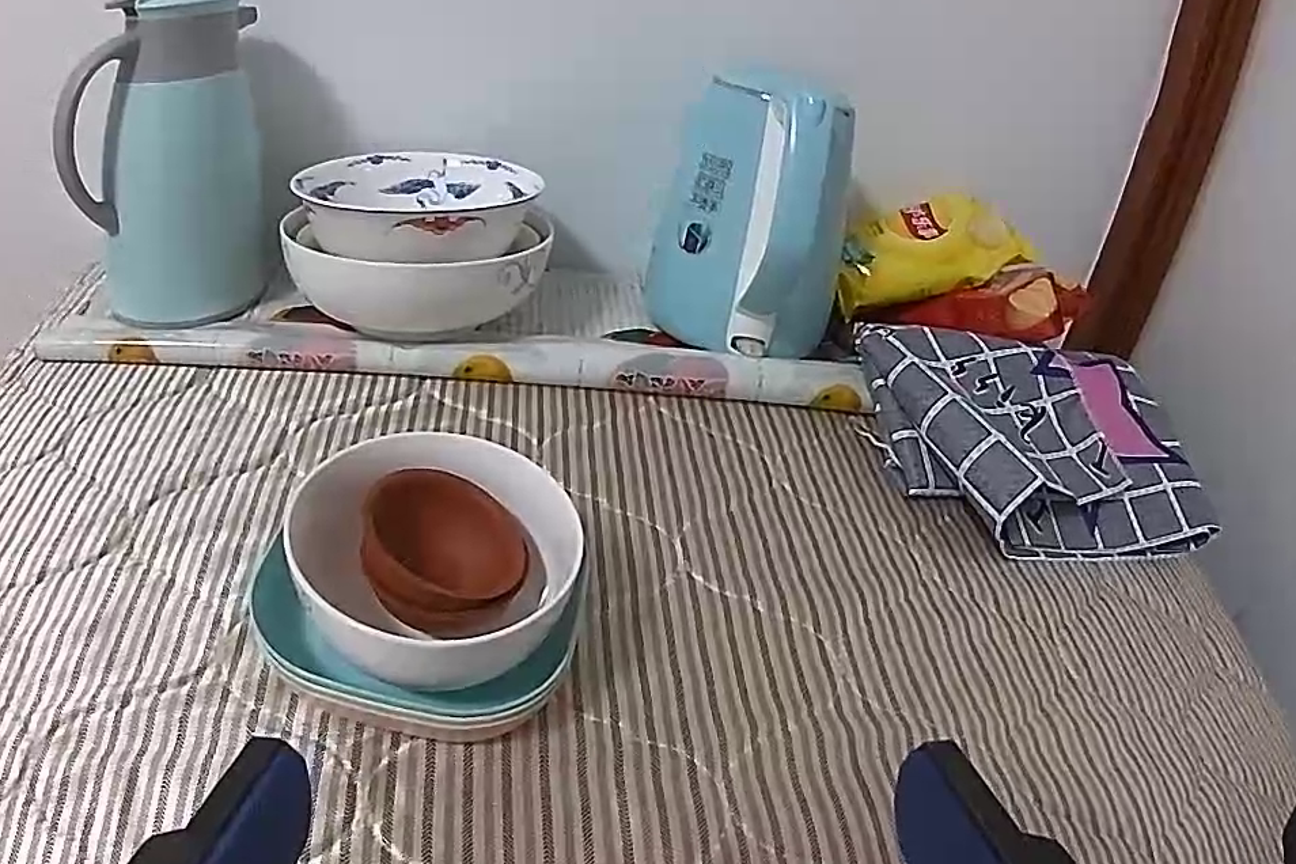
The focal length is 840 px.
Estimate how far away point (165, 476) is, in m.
0.438
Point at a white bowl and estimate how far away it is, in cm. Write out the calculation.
Location: (333, 588)
Opposite edges: (287, 561), (583, 561)
Size in the image = 583 - 287 = 296 px
Actual size ≈ 12.1 cm
Depth = focal length * actual size / size in the image = 840 * 12.1 / 296 = 34.3 cm
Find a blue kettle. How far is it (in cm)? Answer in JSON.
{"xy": [182, 227], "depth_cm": 50.4}
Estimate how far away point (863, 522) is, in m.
0.500
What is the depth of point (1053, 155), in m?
0.664
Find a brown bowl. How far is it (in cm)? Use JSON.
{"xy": [439, 540], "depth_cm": 36.3}
